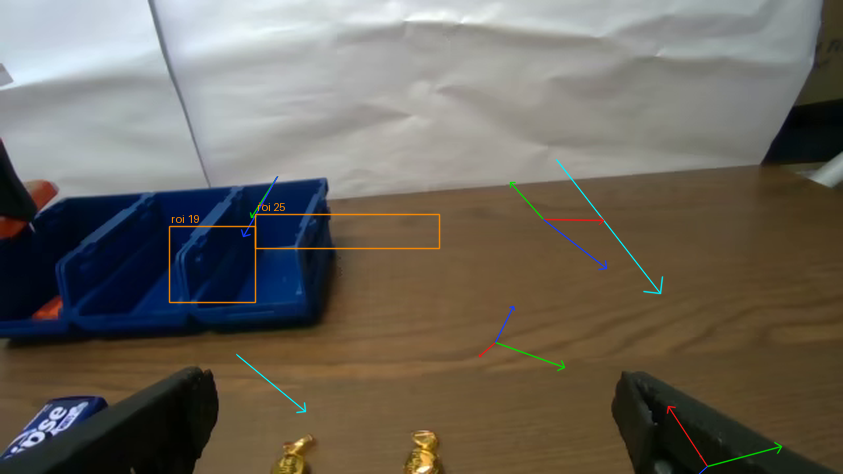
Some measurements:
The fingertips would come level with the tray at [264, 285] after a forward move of 28.9 cm.
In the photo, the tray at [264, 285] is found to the left of the gripper.
